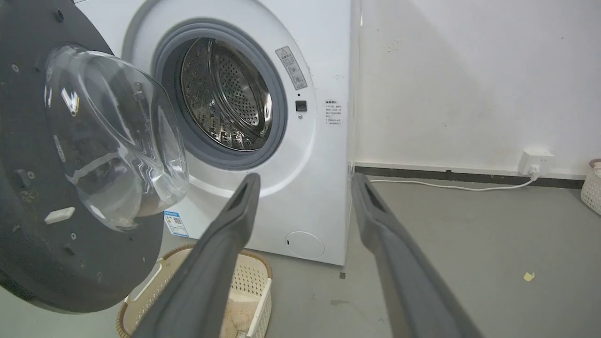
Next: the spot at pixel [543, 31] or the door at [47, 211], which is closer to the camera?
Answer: door at [47, 211]
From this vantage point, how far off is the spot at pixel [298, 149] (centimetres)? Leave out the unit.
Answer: 52.2
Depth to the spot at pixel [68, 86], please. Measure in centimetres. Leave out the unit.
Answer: 27.1
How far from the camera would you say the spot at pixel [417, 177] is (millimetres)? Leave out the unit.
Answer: 1031
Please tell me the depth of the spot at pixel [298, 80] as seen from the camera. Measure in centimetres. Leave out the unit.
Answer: 44.7
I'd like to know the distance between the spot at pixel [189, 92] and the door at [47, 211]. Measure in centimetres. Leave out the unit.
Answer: 48.4
